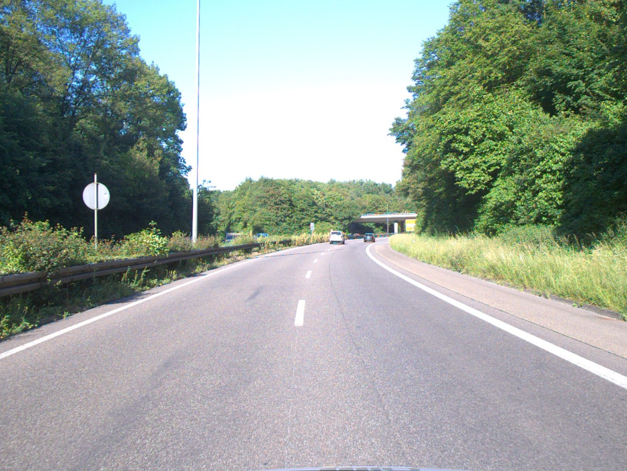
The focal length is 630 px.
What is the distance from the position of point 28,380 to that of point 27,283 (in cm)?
493

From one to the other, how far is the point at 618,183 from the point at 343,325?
15553 millimetres

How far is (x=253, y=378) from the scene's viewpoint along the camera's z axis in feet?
22.2

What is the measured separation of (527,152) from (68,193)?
3843 cm

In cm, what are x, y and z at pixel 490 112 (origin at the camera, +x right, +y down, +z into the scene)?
(1016, -670, 3596)

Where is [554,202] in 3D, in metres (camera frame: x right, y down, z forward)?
(10.41, -1.35, 26.93)

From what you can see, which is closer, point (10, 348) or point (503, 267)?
point (10, 348)

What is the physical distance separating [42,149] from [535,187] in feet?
120

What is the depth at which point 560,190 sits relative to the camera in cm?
2630

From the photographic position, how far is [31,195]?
4483cm

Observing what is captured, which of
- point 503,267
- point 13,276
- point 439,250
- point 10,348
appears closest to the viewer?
point 10,348

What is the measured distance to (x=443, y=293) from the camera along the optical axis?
1744 cm

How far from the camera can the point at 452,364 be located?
7672mm

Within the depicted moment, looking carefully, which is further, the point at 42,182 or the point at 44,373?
the point at 42,182

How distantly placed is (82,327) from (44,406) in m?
4.73

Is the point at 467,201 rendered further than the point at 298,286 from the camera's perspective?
Yes

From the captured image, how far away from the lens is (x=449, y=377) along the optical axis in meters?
6.86

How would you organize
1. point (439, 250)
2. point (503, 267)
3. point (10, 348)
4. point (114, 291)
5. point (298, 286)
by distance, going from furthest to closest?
point (439, 250), point (503, 267), point (298, 286), point (114, 291), point (10, 348)

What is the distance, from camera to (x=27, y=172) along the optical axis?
45.3 m

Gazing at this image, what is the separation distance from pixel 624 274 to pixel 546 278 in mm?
4560

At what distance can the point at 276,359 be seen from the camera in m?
7.80

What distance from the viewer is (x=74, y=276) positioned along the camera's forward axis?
13228 millimetres

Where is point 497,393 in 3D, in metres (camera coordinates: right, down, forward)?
(1.84, 1.50, 6.28)
